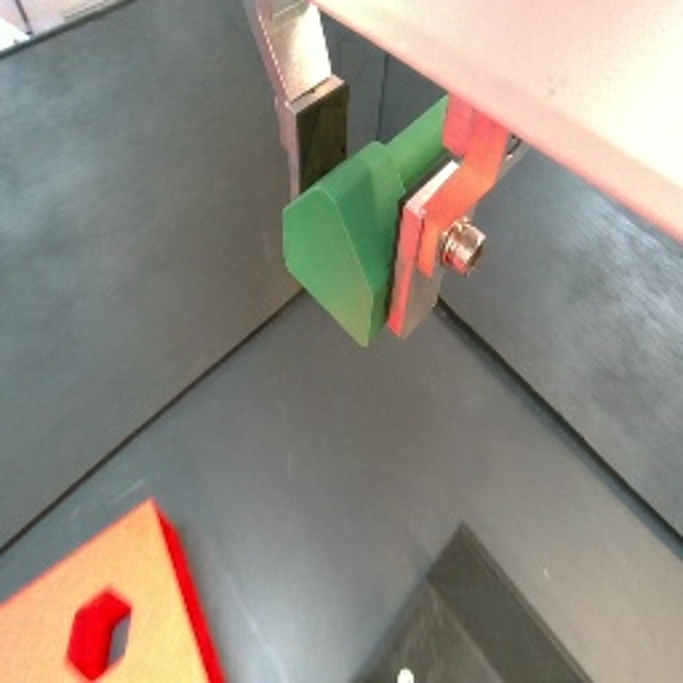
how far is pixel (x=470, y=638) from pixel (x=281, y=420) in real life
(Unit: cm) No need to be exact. approx. 18 centimeters
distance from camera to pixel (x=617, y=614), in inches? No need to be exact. approx. 11 inches
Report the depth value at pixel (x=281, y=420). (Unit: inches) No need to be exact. approx. 13 inches
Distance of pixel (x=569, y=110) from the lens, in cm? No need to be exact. approx. 6 centimeters
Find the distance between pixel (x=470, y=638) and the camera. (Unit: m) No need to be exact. approx. 0.27 meters
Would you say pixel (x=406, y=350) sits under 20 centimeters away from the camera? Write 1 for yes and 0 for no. 0
